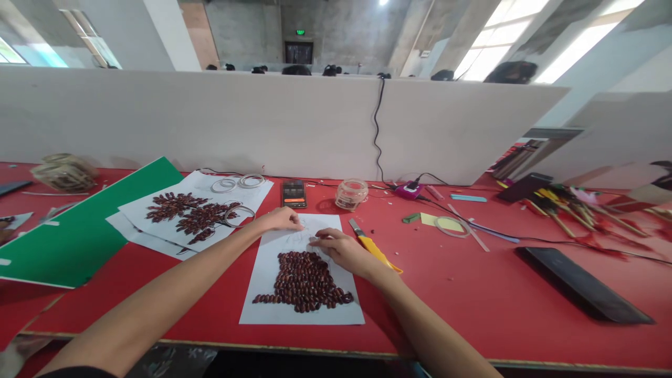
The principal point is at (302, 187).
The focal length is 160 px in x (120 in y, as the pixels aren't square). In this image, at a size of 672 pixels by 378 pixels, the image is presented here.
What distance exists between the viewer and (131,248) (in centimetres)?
39.0

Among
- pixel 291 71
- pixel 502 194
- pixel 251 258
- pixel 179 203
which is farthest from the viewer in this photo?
pixel 291 71

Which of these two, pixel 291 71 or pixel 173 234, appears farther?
pixel 291 71

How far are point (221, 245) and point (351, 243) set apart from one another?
24.2 cm

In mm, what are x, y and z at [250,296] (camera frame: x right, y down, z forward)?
(-97, 272, 309)

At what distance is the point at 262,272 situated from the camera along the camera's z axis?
34.7 centimetres

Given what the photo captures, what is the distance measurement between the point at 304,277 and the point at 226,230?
24.3 cm

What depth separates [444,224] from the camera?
47.5 cm

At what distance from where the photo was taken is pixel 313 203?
1.746ft

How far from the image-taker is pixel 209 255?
25.3 cm

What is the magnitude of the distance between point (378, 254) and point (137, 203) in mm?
626

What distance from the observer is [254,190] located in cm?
58.0

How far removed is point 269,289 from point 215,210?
309 millimetres

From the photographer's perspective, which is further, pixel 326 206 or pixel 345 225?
pixel 326 206

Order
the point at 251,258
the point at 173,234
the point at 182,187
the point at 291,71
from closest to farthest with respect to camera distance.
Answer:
the point at 251,258, the point at 173,234, the point at 182,187, the point at 291,71

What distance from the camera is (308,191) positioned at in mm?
583

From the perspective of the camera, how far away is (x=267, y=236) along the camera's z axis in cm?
42.7

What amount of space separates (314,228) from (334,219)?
0.072 meters

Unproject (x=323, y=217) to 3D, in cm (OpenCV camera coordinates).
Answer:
(6.2, 11.7, 48.1)

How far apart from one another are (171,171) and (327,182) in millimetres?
540

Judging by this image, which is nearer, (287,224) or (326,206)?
(287,224)

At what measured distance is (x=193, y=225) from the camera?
0.440 metres

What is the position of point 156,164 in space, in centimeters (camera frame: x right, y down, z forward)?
(-44.3, -8.9, 49.6)
